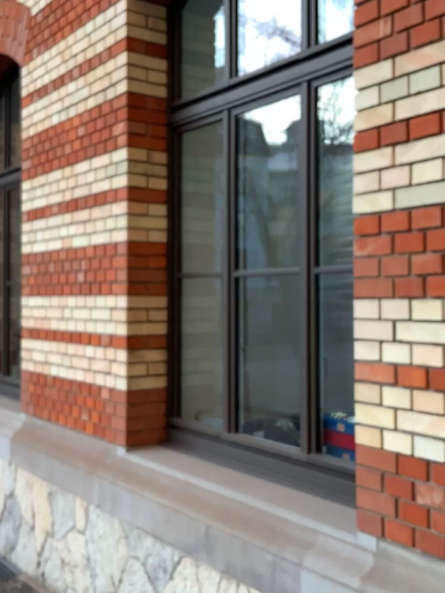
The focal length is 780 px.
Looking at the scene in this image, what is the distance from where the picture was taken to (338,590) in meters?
2.54

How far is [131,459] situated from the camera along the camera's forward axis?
3940mm

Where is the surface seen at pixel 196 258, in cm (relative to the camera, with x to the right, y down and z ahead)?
(-14, -21, 435)

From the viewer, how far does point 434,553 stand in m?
2.35

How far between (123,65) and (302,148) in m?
1.43

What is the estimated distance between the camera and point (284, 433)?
349 cm

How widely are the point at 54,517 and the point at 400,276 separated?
2.86m

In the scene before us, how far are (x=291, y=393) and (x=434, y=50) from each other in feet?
5.25

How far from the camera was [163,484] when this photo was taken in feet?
11.8

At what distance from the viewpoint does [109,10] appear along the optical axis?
4.32 m

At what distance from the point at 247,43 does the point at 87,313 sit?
1.74 m

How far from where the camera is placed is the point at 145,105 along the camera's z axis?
13.5 ft

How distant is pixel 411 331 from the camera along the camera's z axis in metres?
2.41

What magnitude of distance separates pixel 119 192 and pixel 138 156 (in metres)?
0.23

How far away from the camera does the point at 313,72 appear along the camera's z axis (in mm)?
3192

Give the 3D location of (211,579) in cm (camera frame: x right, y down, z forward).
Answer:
(-5, 115, 320)

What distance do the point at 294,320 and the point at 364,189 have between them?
833 millimetres

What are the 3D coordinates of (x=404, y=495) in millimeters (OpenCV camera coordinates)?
(572, 625, 2449)
